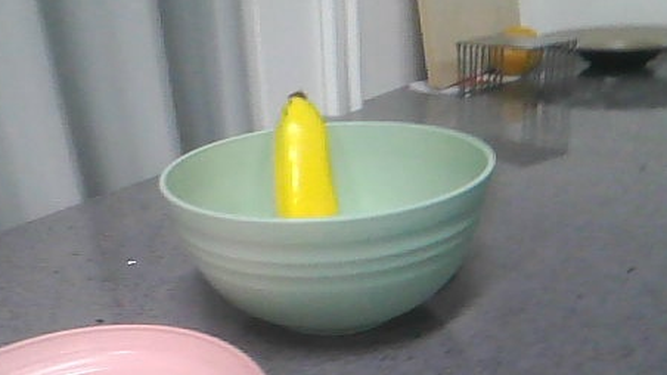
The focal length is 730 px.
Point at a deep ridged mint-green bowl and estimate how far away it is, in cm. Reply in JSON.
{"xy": [338, 275], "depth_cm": 36.9}
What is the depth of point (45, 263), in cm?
59.0
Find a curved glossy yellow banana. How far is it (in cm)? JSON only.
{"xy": [306, 194], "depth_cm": 47.5}
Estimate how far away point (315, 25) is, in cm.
87.7
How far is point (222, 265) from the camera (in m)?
0.390
